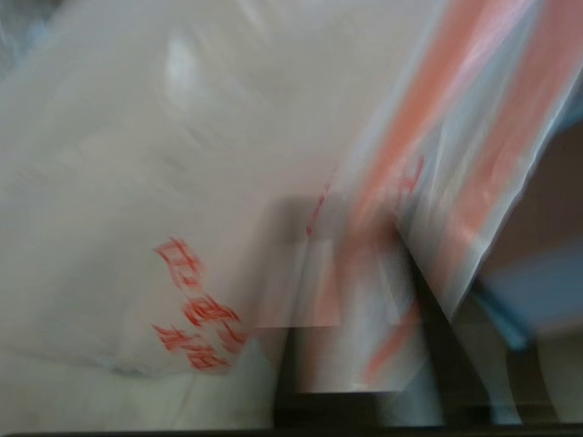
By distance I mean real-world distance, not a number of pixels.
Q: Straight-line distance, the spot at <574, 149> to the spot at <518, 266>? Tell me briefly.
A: 38.7 centimetres
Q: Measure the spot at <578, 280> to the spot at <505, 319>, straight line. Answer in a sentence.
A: The distance is about 25.8 centimetres.
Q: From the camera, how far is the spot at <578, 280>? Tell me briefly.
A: Estimated at 102.2 centimetres.
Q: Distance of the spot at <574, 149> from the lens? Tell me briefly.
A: Looks like 81.5 centimetres.
